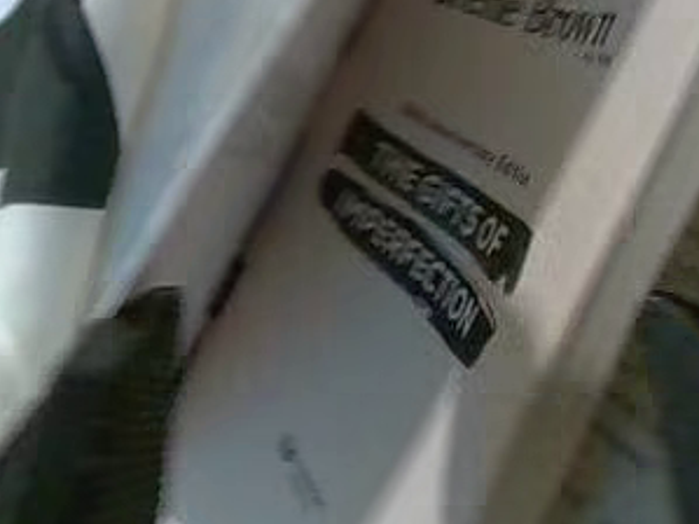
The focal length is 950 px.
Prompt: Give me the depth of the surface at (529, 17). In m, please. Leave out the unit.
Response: 0.142

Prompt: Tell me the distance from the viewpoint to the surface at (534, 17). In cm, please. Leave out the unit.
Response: 13.9

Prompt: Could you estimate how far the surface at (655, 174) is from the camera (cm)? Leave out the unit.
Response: 10.7

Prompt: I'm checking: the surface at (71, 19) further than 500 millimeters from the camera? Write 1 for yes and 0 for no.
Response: 0

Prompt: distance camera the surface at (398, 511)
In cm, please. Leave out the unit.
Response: 14.0

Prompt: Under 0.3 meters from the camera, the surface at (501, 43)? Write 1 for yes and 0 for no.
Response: 1

